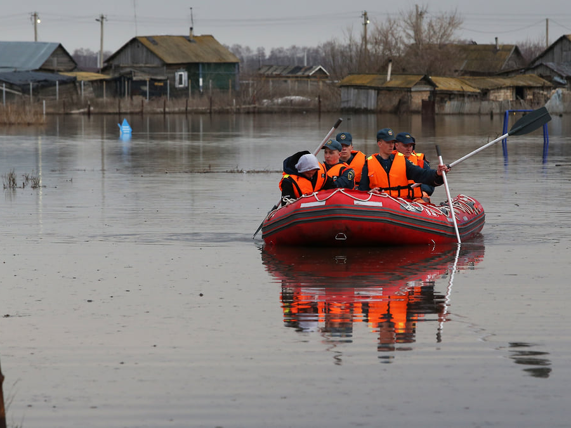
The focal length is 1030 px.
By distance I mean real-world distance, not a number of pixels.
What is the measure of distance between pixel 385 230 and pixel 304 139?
29154mm

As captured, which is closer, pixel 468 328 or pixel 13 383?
pixel 13 383

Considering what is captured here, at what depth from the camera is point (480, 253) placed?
1286cm

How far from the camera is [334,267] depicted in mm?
11865

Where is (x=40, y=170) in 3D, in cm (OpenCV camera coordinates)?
(-639, -114, 2717)

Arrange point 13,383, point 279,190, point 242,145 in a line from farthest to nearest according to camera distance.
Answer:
point 242,145, point 279,190, point 13,383

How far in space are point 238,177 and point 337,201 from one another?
12259 millimetres

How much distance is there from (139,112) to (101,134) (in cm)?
2948

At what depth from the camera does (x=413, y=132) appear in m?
47.7

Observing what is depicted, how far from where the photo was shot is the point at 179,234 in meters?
14.7

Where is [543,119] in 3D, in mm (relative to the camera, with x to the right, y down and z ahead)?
(3998, -1466, 15920)

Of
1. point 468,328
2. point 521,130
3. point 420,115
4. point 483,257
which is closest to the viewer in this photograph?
point 468,328

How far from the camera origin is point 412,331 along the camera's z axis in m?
8.37

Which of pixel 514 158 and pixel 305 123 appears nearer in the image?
pixel 514 158

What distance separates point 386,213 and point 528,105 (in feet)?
227

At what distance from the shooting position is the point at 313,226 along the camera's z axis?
1271 cm

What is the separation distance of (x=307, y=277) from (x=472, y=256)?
2476 mm

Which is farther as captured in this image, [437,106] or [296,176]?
[437,106]

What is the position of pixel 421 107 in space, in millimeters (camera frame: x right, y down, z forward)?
(10266, -8042, 77704)

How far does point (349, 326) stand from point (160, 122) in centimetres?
5432

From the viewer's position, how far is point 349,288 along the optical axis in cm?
1047

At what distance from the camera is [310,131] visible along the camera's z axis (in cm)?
4908

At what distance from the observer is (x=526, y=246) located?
13.3 metres
